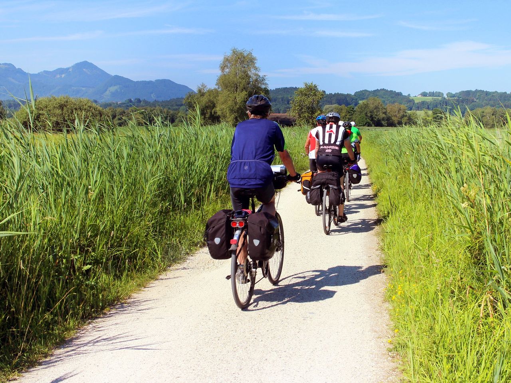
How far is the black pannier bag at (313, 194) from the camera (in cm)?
788.7
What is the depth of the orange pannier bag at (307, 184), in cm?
616.8
